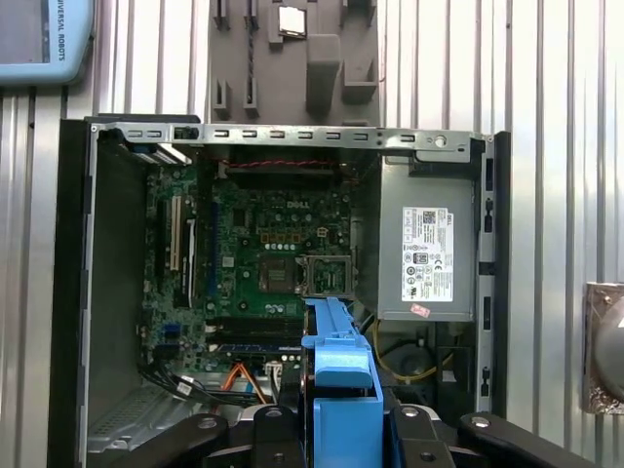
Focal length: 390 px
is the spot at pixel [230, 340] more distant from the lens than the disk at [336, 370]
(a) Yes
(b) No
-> a
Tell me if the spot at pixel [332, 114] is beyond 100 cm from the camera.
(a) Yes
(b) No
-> b
